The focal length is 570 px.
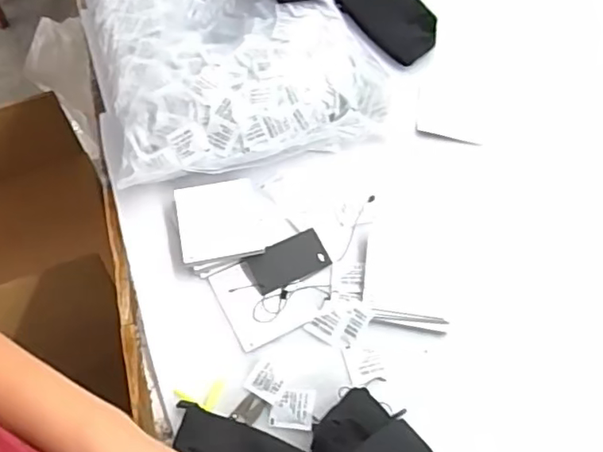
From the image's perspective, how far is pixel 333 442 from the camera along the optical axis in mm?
494

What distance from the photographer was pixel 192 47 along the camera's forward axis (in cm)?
71.7

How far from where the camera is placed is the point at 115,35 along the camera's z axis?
74.3 cm

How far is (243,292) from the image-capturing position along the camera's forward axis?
0.635 metres

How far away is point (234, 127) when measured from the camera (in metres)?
0.690

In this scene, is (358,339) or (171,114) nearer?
(358,339)

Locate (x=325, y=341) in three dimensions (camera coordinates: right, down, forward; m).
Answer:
(0.025, 0.123, 0.609)

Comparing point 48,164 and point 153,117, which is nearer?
point 153,117

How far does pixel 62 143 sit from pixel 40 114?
7.8cm

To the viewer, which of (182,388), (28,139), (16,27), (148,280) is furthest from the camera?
(16,27)

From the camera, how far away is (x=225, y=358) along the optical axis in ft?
1.960

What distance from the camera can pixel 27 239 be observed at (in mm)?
1239

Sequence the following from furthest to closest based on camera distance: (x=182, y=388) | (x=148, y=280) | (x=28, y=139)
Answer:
(x=28, y=139), (x=148, y=280), (x=182, y=388)

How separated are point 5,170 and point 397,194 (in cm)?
85.3

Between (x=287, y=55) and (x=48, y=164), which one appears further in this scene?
(x=48, y=164)

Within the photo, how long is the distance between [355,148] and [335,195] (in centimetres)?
7.2

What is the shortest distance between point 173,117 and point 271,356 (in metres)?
0.306

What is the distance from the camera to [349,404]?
537 mm

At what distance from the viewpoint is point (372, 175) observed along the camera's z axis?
28.75 inches

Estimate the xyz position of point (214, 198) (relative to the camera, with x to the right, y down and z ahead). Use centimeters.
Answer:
(-10.5, -3.3, 68.5)

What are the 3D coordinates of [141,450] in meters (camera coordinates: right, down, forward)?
(-0.089, 0.124, 0.316)

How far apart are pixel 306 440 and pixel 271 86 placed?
410mm

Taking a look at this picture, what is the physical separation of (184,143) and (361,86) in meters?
0.242
